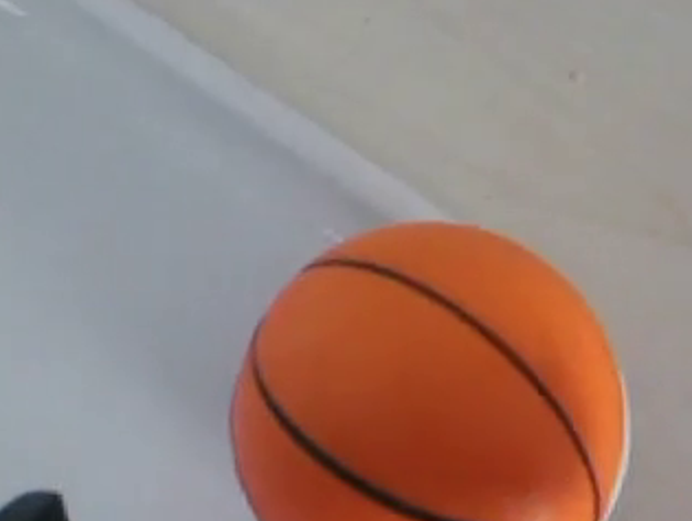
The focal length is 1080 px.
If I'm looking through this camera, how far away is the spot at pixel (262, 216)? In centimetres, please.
22.8 centimetres.
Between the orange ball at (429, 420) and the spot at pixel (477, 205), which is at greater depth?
The spot at pixel (477, 205).
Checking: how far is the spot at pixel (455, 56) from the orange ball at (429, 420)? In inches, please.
4.7 inches.
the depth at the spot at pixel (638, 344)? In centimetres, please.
20.3 centimetres.
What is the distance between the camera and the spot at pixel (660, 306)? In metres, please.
0.205 metres.
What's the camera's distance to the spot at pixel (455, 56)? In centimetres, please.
24.0 centimetres.
